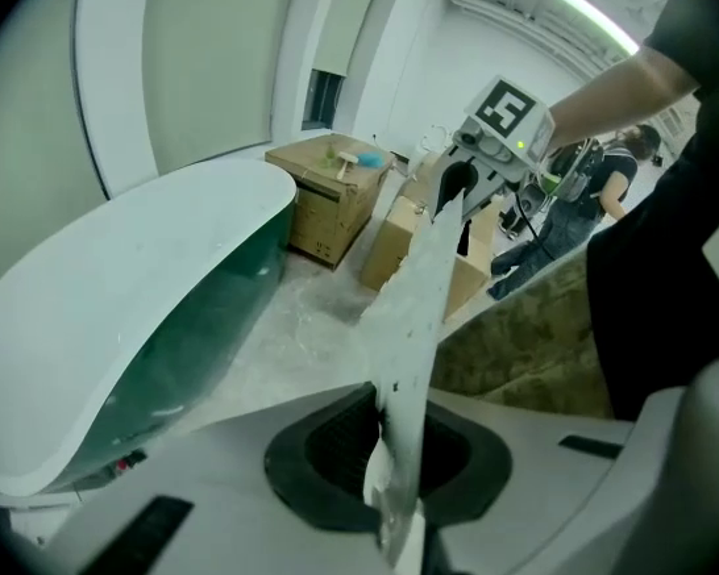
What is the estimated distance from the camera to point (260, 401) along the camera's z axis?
74.0 cm

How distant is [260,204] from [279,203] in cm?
23.1

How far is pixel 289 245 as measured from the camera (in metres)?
1.231

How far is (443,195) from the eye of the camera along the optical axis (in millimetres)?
240

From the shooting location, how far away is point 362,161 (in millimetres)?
1057

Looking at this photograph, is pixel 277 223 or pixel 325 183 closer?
pixel 277 223

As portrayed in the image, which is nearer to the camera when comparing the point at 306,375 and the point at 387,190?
the point at 306,375

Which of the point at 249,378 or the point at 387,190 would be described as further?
the point at 387,190

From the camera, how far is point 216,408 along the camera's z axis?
2.197 feet

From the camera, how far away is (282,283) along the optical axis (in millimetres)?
1116

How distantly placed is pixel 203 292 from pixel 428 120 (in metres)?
3.805

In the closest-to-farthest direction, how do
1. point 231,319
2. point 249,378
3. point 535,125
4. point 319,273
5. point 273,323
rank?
1. point 535,125
2. point 231,319
3. point 249,378
4. point 273,323
5. point 319,273

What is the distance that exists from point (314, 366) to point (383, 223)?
2.447 ft

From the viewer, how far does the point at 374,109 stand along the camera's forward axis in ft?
6.473

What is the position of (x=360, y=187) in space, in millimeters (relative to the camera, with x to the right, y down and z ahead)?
(-3, -452, 843)

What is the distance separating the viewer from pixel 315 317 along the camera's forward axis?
104.2cm

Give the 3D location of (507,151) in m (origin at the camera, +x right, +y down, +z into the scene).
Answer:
(0.174, -0.164, 0.172)

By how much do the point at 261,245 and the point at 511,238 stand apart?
3.406 m

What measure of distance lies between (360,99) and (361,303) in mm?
2100

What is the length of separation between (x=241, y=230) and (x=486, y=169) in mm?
584

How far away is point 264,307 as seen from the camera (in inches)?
38.58

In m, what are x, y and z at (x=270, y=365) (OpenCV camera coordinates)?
(-0.402, 0.348, 0.843)

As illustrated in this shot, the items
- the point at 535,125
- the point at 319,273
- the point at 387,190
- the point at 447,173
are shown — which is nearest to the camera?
the point at 535,125
